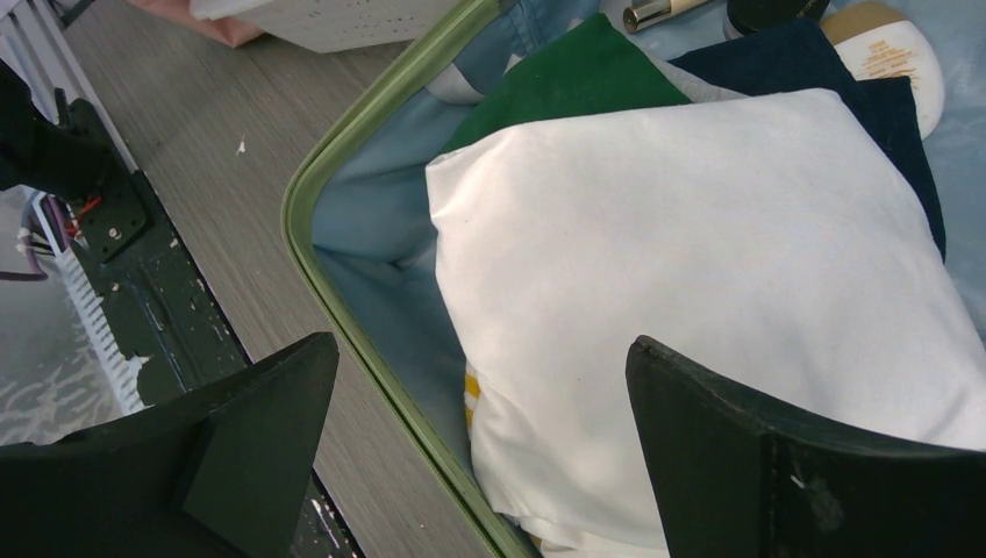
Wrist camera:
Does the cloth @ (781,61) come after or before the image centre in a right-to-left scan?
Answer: before
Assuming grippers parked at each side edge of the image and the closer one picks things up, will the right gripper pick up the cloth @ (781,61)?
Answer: yes
